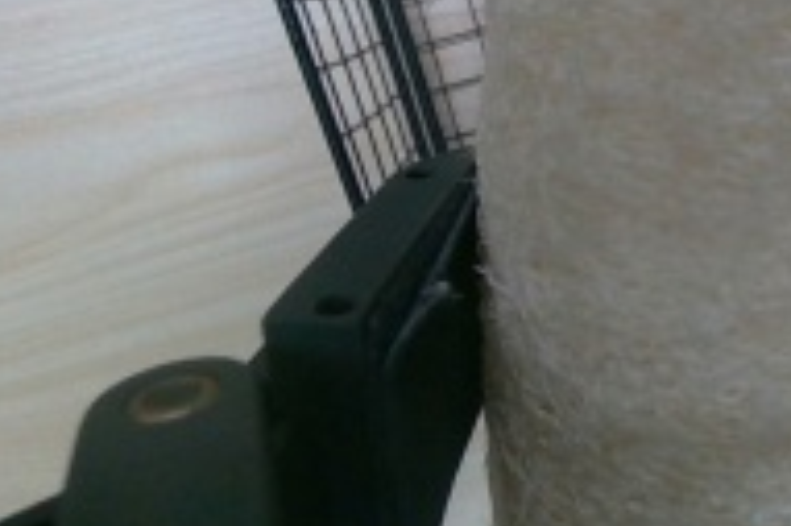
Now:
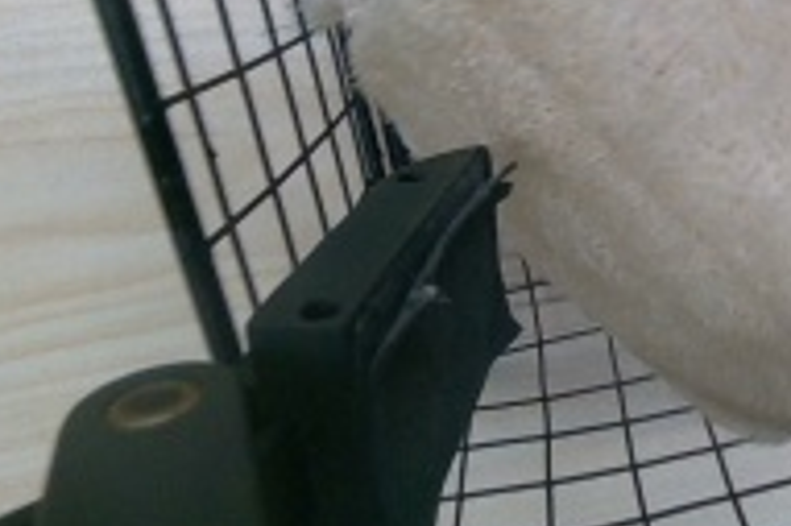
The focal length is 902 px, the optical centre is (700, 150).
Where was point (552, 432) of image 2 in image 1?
hidden
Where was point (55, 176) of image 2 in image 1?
[200, 126]
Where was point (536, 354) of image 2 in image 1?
hidden
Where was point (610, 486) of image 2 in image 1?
hidden
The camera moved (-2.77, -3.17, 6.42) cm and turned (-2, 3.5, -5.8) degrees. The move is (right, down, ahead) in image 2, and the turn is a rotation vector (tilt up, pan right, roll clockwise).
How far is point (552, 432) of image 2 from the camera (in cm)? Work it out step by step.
In image 1: hidden, so can't triangulate
Depth ≈ 18.3 cm
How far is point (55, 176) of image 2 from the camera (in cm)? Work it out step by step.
In image 1: (200, 126)
Lens distortion: small
Corrected for the turn = (200, 126) rotated by (2, -3.5, 5.8) degrees = (131, 38)
Shift in y = 38 - 176 = -138 px
Pixels from centre = 38 - 150 = -112 px
Depth = (focal length * move down - pixels from centre * move ahead) / shift = (902 * (-3.17) - (-112) * 6.42) / (-138) = (-2859.34 - (-719.04)) / (-138) = -2140.3 / (-138) = 15.5 cm
